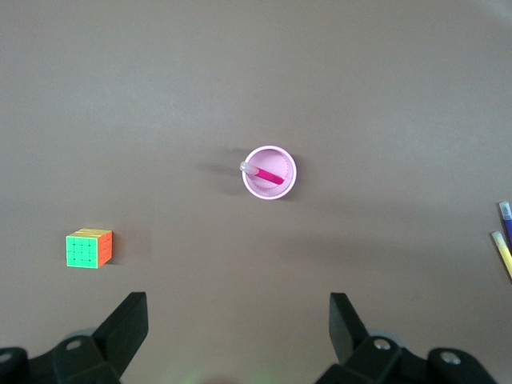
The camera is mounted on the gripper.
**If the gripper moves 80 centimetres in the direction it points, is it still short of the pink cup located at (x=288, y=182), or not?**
No

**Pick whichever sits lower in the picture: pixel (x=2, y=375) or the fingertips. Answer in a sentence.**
Pixel (x=2, y=375) is lower in the picture.

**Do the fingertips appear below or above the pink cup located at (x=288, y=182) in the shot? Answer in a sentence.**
In the shot, the fingertips are below the pink cup located at (x=288, y=182).

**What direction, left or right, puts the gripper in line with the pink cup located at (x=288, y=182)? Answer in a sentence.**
With respect to the fingers, the pink cup located at (x=288, y=182) is located on the right.

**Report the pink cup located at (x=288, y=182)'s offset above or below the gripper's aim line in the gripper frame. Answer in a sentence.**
For the arm to point straight at the pink cup located at (x=288, y=182), its up/down shift in the end effector's frame is 5.1 centimetres up.

